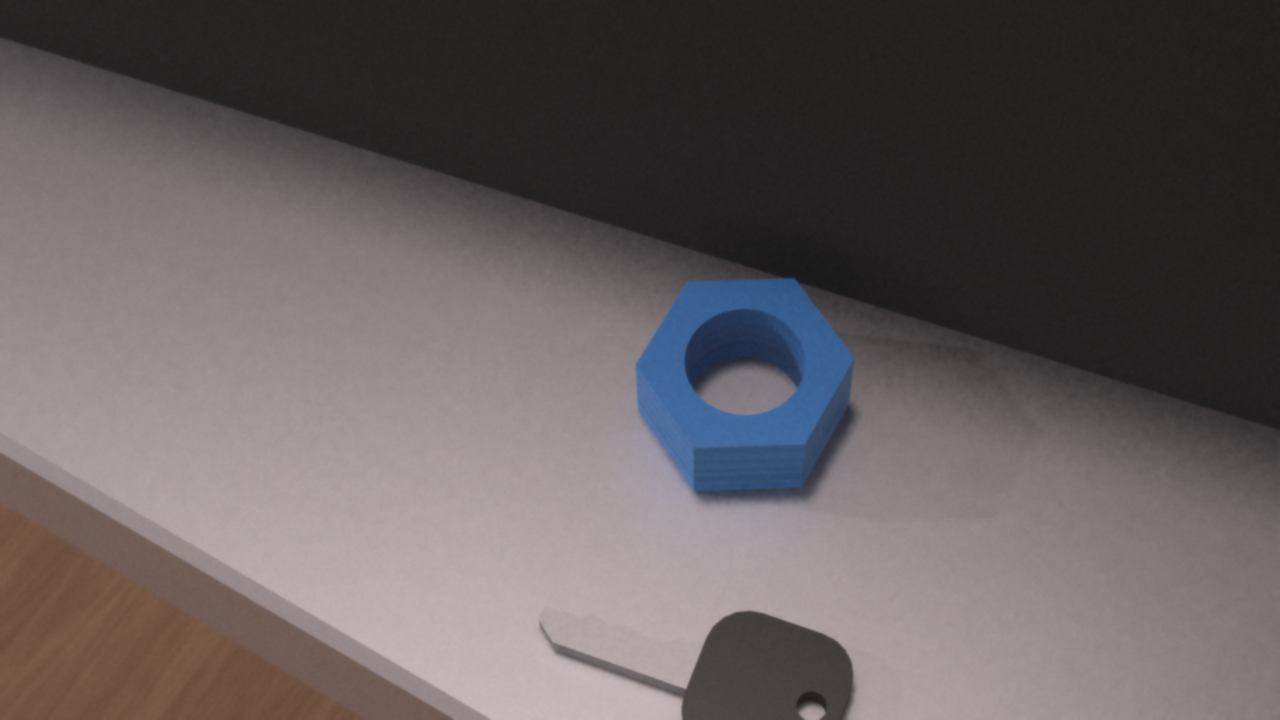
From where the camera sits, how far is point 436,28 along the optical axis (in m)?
0.311

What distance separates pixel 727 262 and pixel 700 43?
5.1cm

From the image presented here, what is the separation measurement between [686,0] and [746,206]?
4.3 centimetres

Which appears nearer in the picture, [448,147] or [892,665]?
[892,665]

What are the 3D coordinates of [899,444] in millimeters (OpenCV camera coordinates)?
(36, 12, 320)

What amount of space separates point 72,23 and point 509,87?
0.075m

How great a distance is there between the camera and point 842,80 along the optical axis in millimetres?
287

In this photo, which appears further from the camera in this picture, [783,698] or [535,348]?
[535,348]

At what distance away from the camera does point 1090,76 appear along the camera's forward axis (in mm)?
269

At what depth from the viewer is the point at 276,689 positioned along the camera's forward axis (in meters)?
1.288

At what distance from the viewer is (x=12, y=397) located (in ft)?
1.074

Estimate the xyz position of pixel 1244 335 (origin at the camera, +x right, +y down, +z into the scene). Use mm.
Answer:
(79, -3, 303)

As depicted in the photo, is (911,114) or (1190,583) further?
(1190,583)

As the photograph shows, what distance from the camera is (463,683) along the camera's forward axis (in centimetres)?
30.5

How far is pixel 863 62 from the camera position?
0.927 ft

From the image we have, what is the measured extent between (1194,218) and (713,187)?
6.8cm

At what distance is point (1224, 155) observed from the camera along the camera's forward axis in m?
0.272
